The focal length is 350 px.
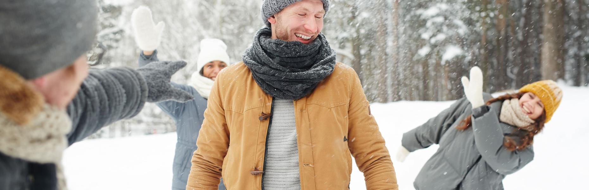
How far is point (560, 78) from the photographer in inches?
464

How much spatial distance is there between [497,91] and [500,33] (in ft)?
7.22

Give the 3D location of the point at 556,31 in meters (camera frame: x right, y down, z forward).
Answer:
(8.72, -2.10, 11.79)

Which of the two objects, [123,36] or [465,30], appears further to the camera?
[123,36]

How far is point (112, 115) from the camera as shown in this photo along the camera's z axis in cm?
98

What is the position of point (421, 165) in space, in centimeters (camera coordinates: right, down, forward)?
(208, 116, 583)

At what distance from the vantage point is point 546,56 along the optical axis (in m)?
11.8

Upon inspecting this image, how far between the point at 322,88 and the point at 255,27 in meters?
15.6

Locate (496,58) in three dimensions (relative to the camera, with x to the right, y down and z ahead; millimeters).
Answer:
(7872, -1414, 13828)

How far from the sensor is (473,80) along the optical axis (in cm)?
326

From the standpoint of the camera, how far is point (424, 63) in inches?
618

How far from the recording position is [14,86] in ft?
1.94

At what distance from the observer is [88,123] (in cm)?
93

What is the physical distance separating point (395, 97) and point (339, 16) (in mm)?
4148

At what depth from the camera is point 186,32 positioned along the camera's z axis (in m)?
17.9

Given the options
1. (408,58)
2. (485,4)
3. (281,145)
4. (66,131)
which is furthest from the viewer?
(408,58)

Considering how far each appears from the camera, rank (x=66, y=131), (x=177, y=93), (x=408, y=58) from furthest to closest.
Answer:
(x=408, y=58)
(x=177, y=93)
(x=66, y=131)

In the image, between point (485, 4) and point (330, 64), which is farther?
point (485, 4)

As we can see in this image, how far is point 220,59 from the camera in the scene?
12.4 ft

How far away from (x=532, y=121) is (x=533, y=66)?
42.4ft

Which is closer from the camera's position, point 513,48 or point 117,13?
point 513,48

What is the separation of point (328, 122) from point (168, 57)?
57.5 feet

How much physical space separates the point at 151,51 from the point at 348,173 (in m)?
2.00
